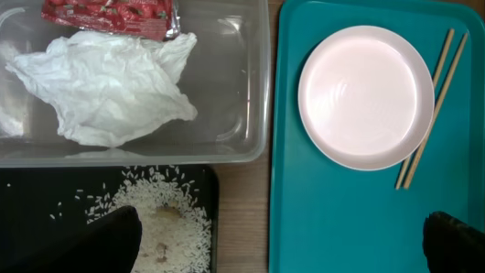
What would it take, sideways and vertically, for the arm to point at the black tray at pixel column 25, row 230? -> Left 29.2 centimeters, down 18.8 centimeters.
Measure how far the red wrapper sits above or below the gripper's centerline in the wrist view. -> Up 3.5 centimeters.
how far is the black tray in front of gripper along the direction its pointing -> 17.2 centimeters.
